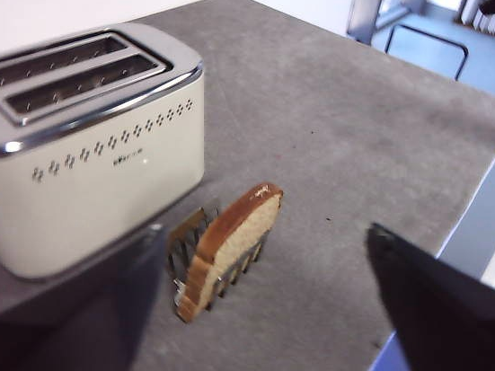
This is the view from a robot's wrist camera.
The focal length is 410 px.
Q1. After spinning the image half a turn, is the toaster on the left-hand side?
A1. no

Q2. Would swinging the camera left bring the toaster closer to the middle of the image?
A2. yes

